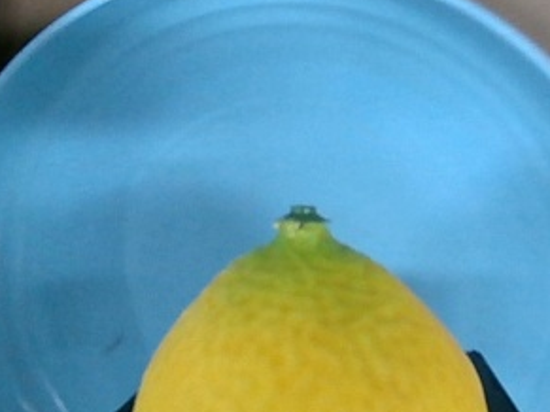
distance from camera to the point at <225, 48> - 19.9 cm
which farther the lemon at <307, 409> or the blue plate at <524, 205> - The blue plate
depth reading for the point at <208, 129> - 21.1 cm
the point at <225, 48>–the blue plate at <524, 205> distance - 9.2 cm
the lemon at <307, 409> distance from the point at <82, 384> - 14.8 cm
